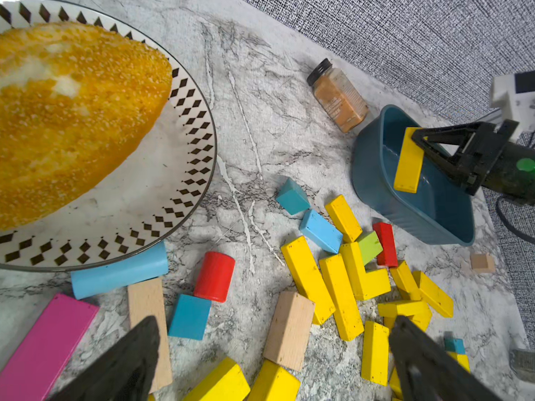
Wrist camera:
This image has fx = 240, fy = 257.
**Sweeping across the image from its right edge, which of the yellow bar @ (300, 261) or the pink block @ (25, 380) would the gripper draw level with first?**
The yellow bar

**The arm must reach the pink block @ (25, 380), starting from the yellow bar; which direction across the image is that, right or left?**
Left

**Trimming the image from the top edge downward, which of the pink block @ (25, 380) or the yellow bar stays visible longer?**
The pink block

